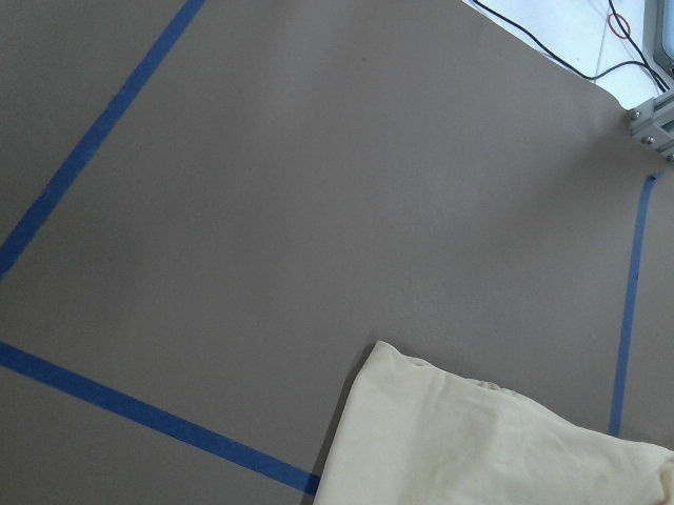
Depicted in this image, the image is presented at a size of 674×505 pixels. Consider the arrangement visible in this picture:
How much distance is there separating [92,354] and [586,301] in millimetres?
342

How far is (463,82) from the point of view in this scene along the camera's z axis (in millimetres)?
398

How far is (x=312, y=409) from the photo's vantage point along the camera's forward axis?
0.282m

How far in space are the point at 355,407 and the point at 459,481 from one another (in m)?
0.082

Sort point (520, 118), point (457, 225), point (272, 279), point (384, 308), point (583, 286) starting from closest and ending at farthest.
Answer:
1. point (272, 279)
2. point (384, 308)
3. point (457, 225)
4. point (583, 286)
5. point (520, 118)

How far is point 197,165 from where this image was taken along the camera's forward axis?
0.300 m

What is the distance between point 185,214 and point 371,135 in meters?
0.144

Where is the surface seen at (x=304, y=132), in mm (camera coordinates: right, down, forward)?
(-22, -84, 333)

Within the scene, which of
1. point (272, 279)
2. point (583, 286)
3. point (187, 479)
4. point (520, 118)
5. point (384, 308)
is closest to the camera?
point (187, 479)

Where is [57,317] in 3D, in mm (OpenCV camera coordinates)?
(-143, 32, 250)

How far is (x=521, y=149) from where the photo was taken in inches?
15.72

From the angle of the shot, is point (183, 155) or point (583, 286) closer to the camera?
point (183, 155)

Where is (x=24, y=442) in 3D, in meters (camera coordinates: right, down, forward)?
(-0.148, 0.089, 0.231)

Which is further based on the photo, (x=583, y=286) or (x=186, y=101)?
(x=583, y=286)

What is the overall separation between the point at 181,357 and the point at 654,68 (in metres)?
0.744

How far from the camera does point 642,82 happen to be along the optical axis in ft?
2.179

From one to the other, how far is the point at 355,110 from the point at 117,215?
0.580 feet

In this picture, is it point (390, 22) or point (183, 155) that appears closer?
point (183, 155)

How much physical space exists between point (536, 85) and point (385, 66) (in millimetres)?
146

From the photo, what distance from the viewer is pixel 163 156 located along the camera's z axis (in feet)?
0.965

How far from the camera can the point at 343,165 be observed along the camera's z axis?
13.24 inches

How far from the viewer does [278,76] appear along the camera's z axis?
33.8 centimetres

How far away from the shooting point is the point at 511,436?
0.315 meters
